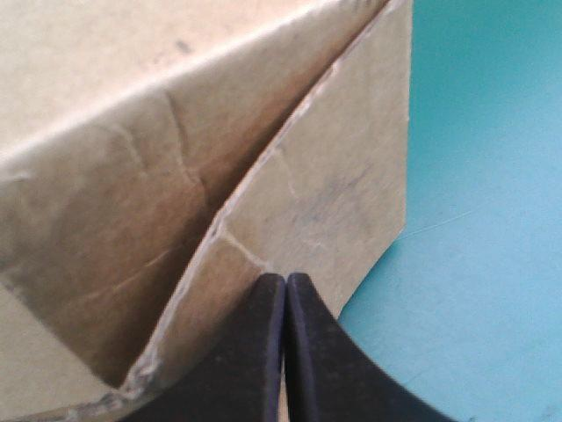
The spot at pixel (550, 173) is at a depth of 29.0 centimetres.
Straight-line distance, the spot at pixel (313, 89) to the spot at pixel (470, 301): 20.4 centimetres.
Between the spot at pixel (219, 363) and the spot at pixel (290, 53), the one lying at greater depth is the spot at pixel (290, 53).
